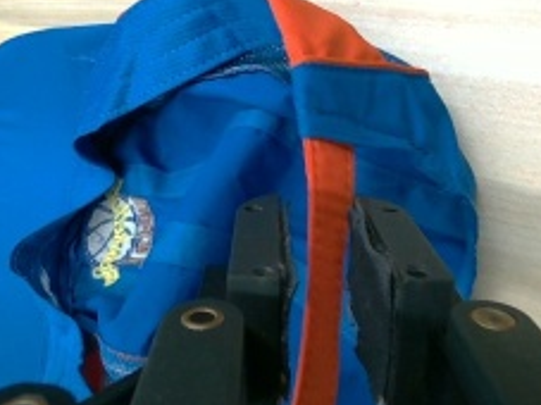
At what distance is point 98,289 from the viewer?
223mm

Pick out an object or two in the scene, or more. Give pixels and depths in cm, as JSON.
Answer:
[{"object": "cap", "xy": [184, 120], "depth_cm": 20.1}]

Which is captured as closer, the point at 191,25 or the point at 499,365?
the point at 499,365

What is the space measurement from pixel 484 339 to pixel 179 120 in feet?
0.523

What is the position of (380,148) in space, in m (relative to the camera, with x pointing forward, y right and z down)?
(0.123, 0.026, -0.013)

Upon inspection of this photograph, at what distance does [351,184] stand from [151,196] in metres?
0.124

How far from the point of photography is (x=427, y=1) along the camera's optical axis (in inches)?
6.88

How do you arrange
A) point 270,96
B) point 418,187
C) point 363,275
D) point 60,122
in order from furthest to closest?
point 60,122, point 270,96, point 418,187, point 363,275

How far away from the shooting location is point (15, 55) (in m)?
0.244

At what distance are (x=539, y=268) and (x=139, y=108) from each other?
0.150 m

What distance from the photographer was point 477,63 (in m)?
0.162

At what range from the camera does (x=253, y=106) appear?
0.181 m

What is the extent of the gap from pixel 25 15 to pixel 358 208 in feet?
0.932

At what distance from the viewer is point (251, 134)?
176 mm

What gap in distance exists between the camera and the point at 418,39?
17.4 cm

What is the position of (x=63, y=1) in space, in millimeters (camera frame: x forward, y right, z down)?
(288, -116, -112)

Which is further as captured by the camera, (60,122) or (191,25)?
(60,122)

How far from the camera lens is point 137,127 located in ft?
0.710
